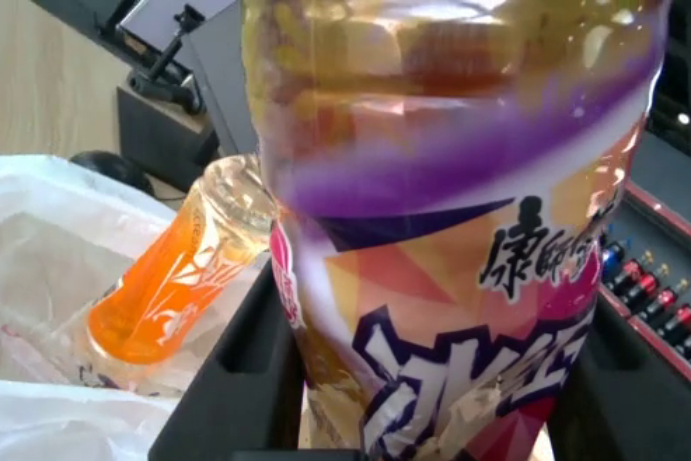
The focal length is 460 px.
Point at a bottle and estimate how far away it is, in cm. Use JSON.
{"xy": [146, 314], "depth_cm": 31.7}
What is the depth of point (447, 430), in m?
0.080
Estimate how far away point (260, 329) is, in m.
0.092
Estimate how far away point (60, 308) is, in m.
0.336
